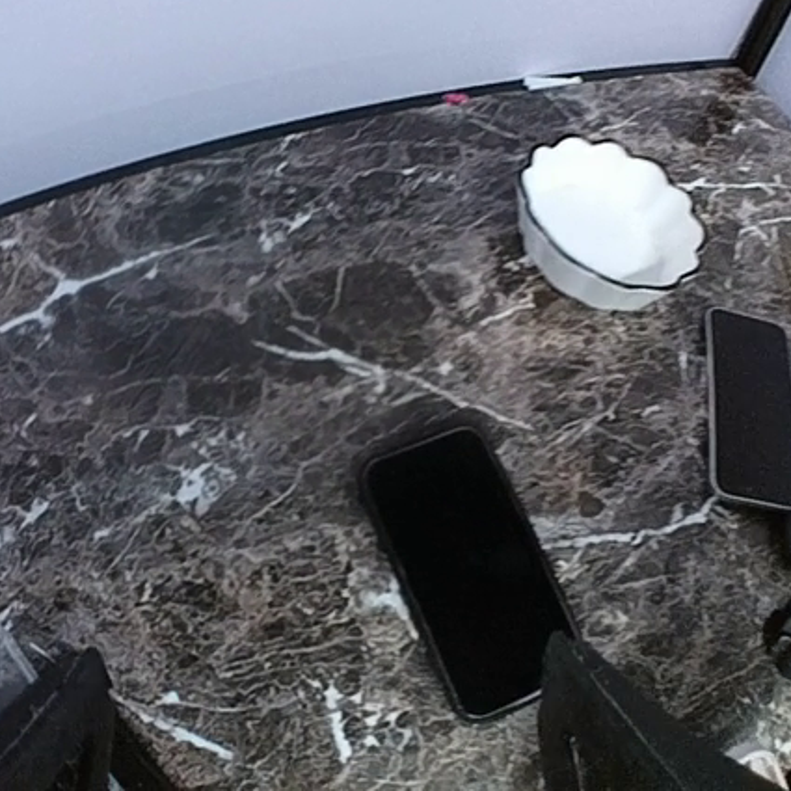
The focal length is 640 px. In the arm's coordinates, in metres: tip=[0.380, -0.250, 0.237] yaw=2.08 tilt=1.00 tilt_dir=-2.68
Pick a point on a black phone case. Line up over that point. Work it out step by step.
Black phone case: at (449, 429)
Spot straight below the gripper: (298, 706)
Offset right in the picture ≈ 0.086 m
Offset up in the picture ≈ 0.148 m
Picture right, in the arm's axes = (cos(yaw), sin(yaw)) = (cos(2.08), sin(2.08)) = (-0.487, 0.873)
Picture up, in the arm's axes = (-sin(yaw), cos(yaw)) = (-0.873, -0.487)
Move = offset right × picture right + offset up × picture up = 0.086 × (-0.487, 0.873) + 0.148 × (-0.873, -0.487) = (-0.171, 0.003) m
Target = tip + move = (0.380, -0.250) + (-0.171, 0.003) = (0.209, -0.247) m
Length of the move = √((-0.171)² + 0.003²) = 0.171 m
Lined up before the move (within 0.02 m)? 0.171 ≥ 0.02, so no
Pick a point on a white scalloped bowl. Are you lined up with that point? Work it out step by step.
White scalloped bowl: at (611, 233)
Spot straight below the gripper: (298, 706)
Offset right in the picture ≈ 0.225 m
Offset up in the picture ≈ 0.290 m
Picture right, in the arm's axes = (cos(yaw), sin(yaw)) = (cos(2.08), sin(2.08)) = (-0.487, 0.873)
Picture up, in the arm's axes = (-sin(yaw), cos(yaw)) = (-0.873, -0.487)
Move = offset right × picture right + offset up × picture up = 0.225 × (-0.487, 0.873) + 0.290 × (-0.873, -0.487) = (-0.363, 0.055) m
Target = tip + move = (0.380, -0.250) + (-0.363, 0.055) = (0.017, -0.195) m
Length of the move = √((-0.363)² + 0.055²) = 0.367 m
Lined up (within 0.02 m)? 0.367 ≥ 0.02, so no
